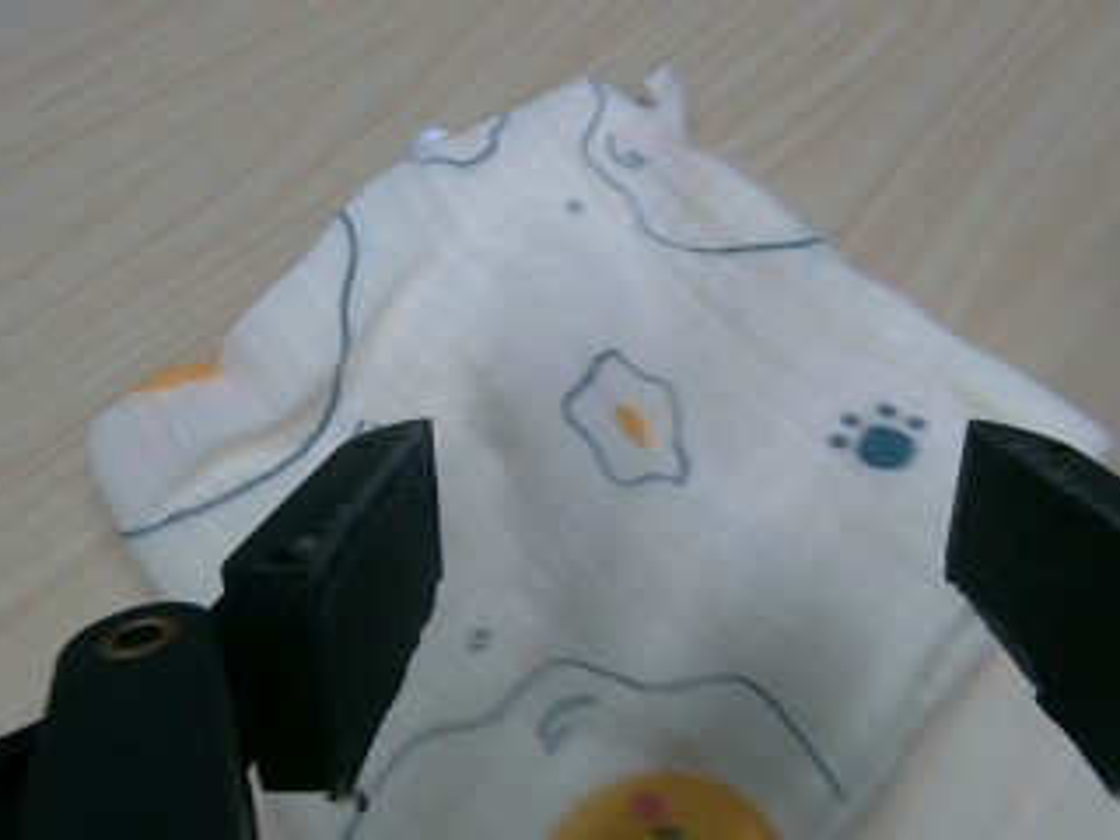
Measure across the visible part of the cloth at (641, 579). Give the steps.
Actual size ≈ 16.2 cm
Endpoints: (280, 281), (884, 781)
Size in the image = √((884 - 280)² + (781 - 281)²) = 784 px
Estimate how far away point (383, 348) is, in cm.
16.6
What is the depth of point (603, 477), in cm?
15.9
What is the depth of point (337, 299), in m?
0.17
